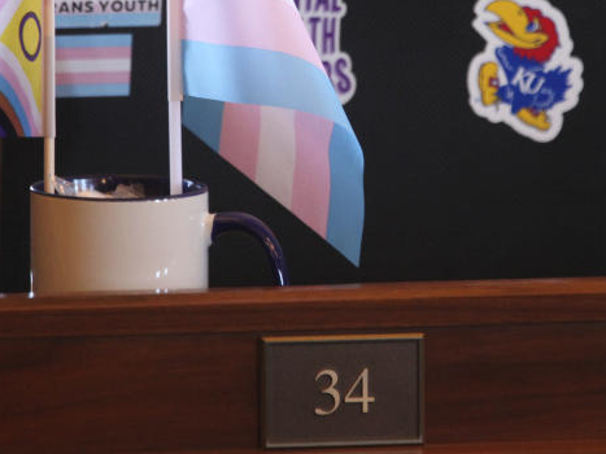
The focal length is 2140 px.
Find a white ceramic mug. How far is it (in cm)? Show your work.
Pixel: (130, 239)
Edge pixels: (31, 239), (275, 239)
Apparent span = 275 - 31 = 244 px
True span ~ 11.3 cm
Distance = focal length * true span / apparent span = 2140 * 11.3 / 244 = 99.1 cm
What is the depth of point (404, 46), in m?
1.08
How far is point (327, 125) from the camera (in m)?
1.01
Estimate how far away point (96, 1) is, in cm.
106.6
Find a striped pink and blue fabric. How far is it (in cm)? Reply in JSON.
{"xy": [256, 55], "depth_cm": 101.5}
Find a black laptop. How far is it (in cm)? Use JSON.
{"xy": [418, 109], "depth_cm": 107.7}
